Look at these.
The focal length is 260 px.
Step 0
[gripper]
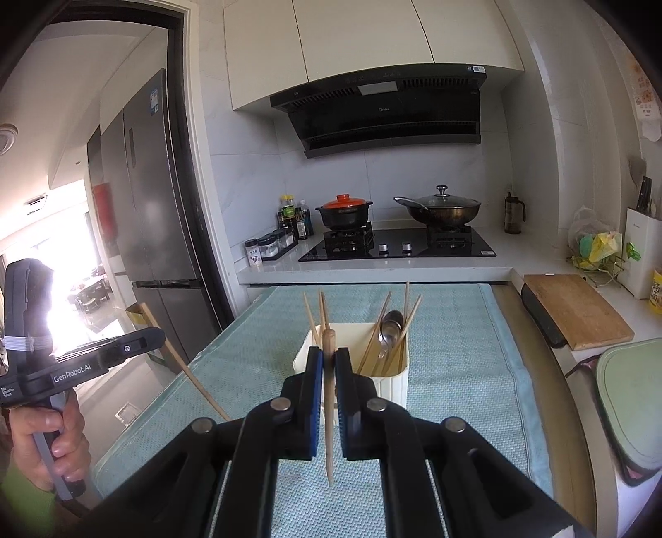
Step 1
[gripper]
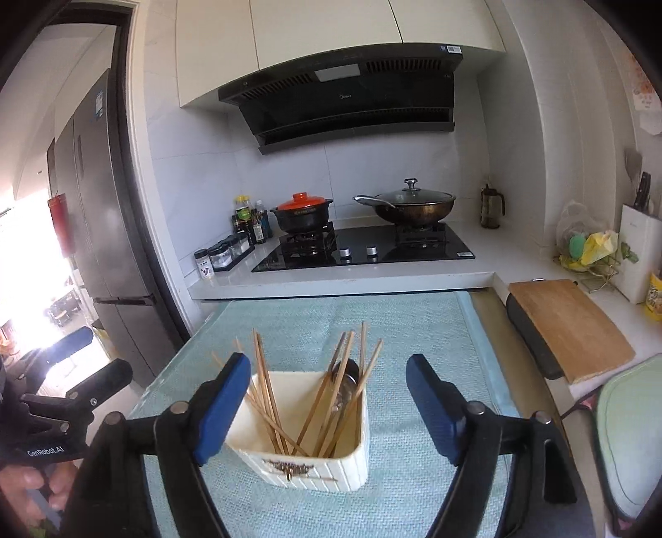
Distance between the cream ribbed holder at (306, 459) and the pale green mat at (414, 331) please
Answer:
40.7 cm.
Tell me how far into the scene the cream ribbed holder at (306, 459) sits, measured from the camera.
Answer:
20.9 cm.
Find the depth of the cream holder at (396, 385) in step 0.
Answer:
30.3 cm.
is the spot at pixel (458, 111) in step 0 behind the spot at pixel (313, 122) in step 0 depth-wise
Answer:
No.
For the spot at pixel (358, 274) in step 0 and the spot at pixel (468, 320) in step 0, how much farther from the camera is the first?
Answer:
27.4 cm.
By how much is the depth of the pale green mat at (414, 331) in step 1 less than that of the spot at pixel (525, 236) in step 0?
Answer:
34.2 cm.
